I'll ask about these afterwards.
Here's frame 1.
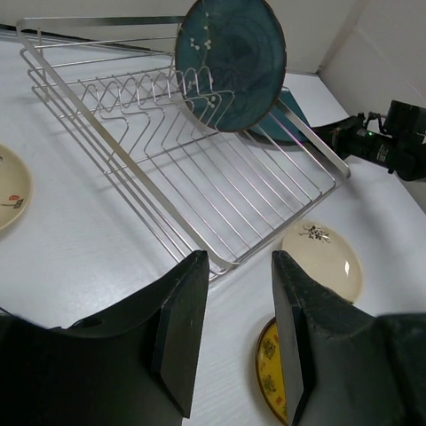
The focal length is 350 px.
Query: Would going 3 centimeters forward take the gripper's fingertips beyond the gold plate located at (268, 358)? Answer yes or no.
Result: No.
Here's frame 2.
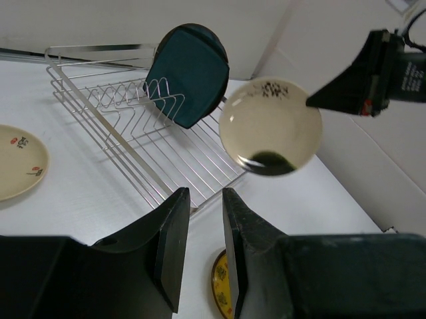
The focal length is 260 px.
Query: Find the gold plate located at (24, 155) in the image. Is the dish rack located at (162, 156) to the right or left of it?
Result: Right.
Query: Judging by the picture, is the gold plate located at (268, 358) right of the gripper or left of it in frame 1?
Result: Right.
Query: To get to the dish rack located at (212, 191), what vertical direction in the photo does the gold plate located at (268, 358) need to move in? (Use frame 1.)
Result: Up.
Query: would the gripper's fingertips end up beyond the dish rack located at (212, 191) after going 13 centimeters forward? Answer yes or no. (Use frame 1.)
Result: No.
